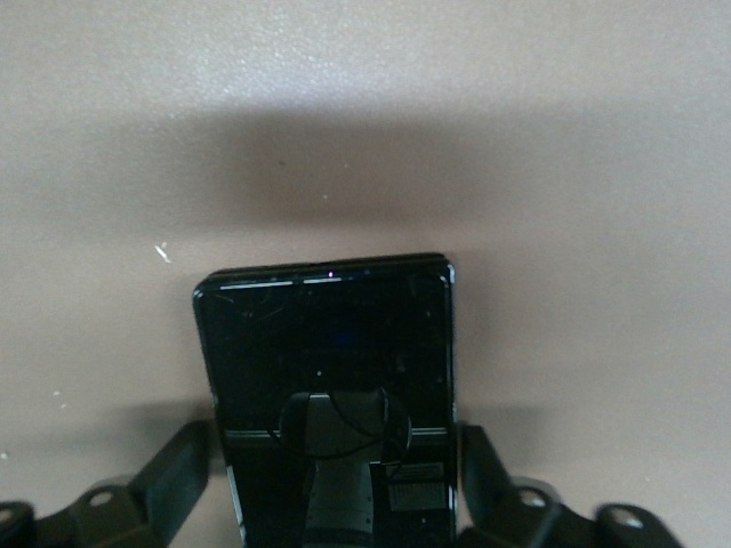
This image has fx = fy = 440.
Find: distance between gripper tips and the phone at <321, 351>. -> 0.055 m, roughly.
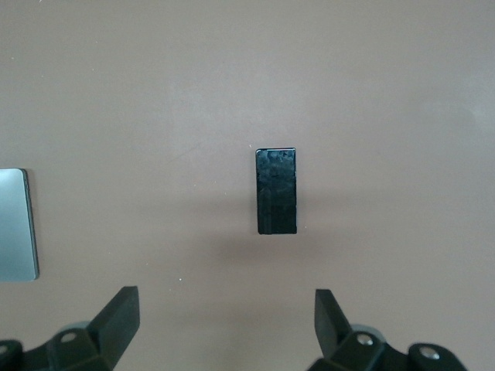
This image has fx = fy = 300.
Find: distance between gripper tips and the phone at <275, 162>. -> 0.390 m, roughly.
